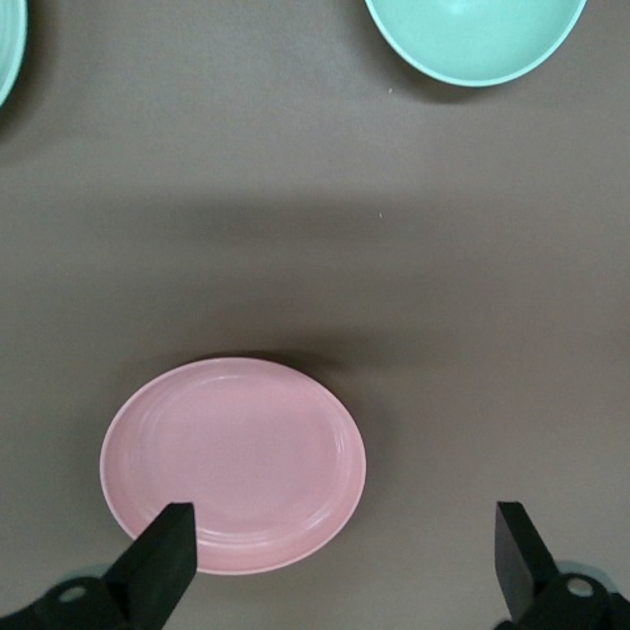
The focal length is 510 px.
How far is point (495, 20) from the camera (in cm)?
31.5
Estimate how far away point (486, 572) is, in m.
0.49
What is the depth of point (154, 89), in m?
0.32
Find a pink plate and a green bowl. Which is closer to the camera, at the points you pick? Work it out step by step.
Pink plate: at (246, 439), depth ≈ 40.4 cm
Green bowl: at (463, 42), depth ≈ 31.8 cm
Comparison: 31.8 < 40.4
Closer to the camera: green bowl
